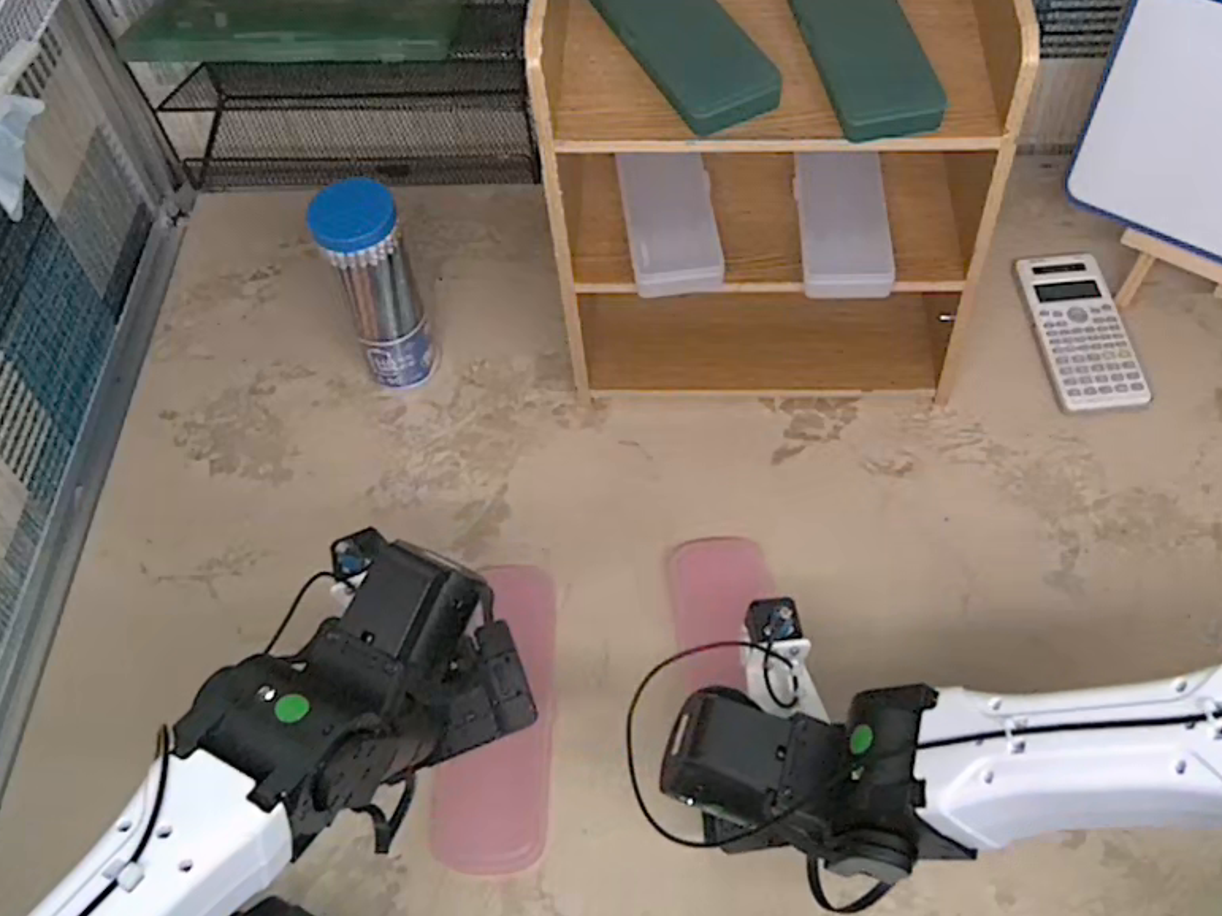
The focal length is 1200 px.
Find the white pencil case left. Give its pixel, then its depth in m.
(672, 227), 0.933 m
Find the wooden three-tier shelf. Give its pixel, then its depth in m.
(758, 76), 0.818 m
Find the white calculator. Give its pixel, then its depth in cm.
(1083, 338), 107.6 cm
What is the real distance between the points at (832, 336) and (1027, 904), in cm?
46.9
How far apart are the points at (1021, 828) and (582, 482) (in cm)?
52.3
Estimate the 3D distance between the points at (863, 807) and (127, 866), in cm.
33.0
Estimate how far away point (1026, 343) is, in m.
1.094
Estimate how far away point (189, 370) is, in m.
1.091
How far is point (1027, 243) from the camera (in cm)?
119.8
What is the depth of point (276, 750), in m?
0.546
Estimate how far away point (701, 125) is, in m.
0.805
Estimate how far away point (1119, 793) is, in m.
0.507
